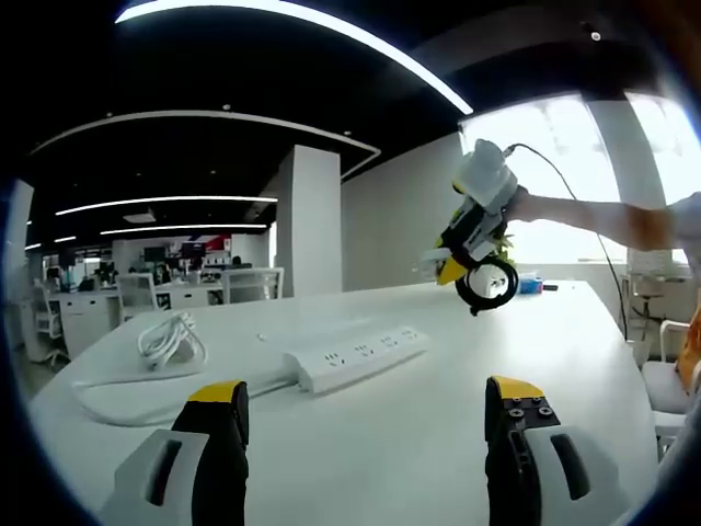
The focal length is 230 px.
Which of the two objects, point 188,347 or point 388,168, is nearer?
point 188,347

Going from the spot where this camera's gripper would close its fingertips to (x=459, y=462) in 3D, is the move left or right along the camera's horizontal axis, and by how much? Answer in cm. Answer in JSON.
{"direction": "right", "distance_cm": 7.2}

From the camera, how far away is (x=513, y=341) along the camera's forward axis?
0.33 m

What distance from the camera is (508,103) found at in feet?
5.20

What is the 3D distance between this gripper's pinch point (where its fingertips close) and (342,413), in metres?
0.10

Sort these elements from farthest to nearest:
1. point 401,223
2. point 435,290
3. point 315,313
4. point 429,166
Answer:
point 401,223 → point 429,166 → point 435,290 → point 315,313

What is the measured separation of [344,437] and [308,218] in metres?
2.82

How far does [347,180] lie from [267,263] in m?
2.38

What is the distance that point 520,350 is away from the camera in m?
0.28

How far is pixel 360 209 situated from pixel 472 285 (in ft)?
9.64

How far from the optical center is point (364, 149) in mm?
3004

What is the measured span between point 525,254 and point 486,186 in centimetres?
211.7

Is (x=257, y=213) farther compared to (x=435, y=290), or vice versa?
(x=257, y=213)

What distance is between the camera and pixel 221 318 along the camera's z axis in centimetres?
58.3

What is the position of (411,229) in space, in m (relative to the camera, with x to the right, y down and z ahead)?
(0.638, -0.568, 2.851)

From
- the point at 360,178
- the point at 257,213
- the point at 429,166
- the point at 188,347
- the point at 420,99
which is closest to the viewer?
the point at 188,347

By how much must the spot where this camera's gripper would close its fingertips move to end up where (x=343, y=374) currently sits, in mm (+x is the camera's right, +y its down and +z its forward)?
(-17, 62, 120)

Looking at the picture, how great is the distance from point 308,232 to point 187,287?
1.57m

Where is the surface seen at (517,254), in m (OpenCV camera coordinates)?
(1.519, -0.191, 1.874)

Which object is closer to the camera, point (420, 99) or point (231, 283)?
point (231, 283)

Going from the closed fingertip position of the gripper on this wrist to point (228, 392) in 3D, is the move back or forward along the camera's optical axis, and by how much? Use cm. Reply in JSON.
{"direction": "back", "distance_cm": 4.2}

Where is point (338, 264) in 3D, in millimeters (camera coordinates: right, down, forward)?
(-287, -130, 3051)

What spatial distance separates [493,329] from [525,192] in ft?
0.93

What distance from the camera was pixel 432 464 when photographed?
0.385ft

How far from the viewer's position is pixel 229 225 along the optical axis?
476.1 centimetres

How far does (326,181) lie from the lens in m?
2.94

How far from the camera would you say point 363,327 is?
498 millimetres
